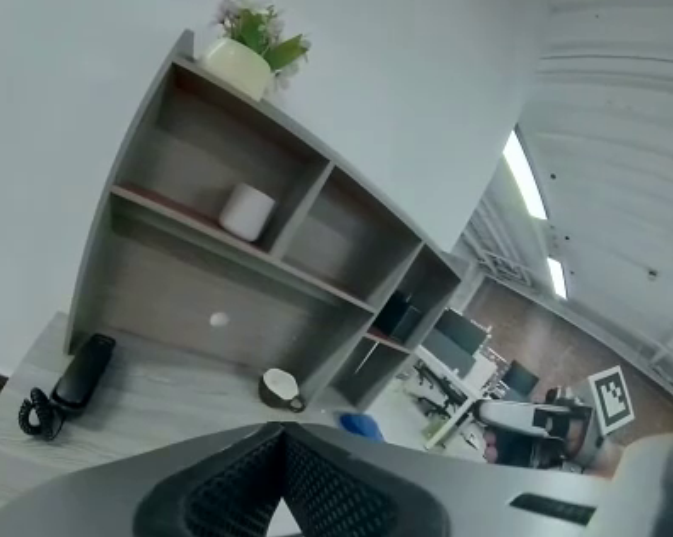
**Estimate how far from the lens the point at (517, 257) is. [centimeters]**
Around 414.5cm

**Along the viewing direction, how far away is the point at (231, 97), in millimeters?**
Around 346mm

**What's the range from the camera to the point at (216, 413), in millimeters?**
Around 442mm

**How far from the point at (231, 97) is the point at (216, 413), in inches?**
Around 23.4in

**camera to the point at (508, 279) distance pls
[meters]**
Around 4.802m

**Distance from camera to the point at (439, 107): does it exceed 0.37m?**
Yep

